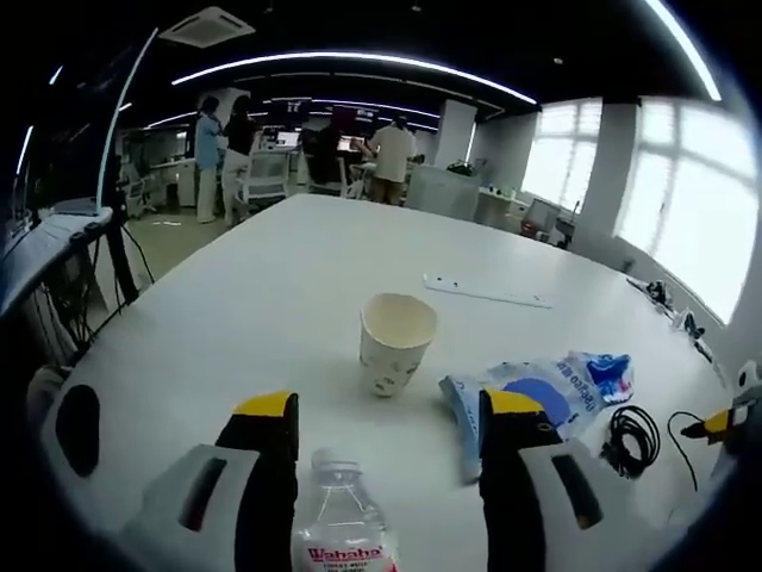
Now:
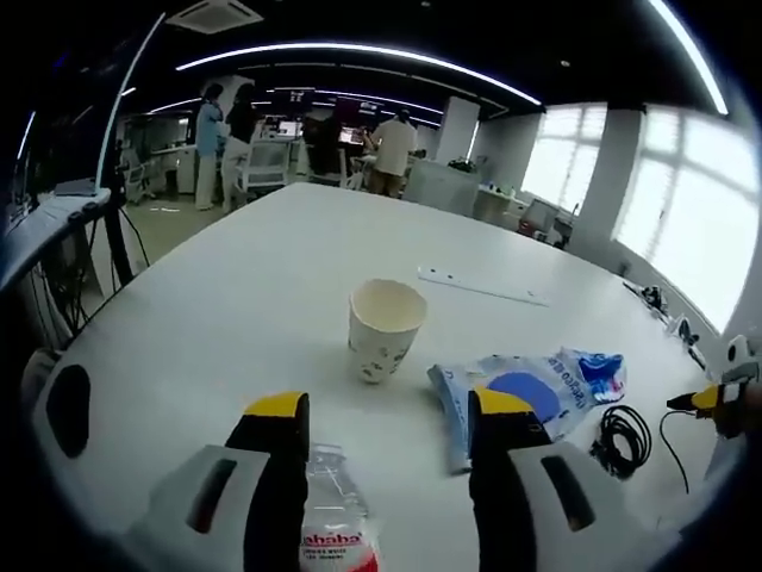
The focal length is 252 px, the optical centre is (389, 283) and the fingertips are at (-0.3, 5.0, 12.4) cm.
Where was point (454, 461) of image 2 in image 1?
[467, 471]
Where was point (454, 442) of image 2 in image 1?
[467, 453]
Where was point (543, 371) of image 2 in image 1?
[552, 375]
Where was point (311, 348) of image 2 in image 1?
[319, 362]
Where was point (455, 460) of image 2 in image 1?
[468, 470]
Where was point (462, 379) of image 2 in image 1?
[473, 389]
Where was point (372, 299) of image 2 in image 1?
[382, 314]
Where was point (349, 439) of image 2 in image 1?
[364, 454]
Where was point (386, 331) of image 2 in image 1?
[398, 347]
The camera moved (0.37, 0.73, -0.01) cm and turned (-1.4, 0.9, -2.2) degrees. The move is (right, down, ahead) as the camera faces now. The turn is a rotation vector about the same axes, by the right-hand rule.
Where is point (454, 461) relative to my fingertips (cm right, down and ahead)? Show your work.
Same point in image 1: (467, 471)
Lens distortion: too large to triangulate
Estimated depth ≈ 15.6 cm
Right of the camera ≈ 5.1 cm
Down from the camera ≈ 14.0 cm
Offset = (right, down, depth) − fingertips = (5.1, 14.0, 15.6) − (-0.3, 5.0, 12.4) = (5.4, 9.0, 3.2) cm
Would closing now pinch that exact spot? no
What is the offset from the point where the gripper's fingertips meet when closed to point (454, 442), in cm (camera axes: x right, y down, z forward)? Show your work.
Same point in image 1: (467, 453)
Lens distortion: too large to triangulate
Estimated depth ≈ 17.0 cm
Right of the camera ≈ 5.3 cm
Down from the camera ≈ 13.0 cm
Offset = (right, down, depth) − fingertips = (5.3, 13.0, 17.0) − (-0.3, 5.0, 12.4) = (5.6, 8.0, 4.6) cm
Would closing now pinch that exact spot? no
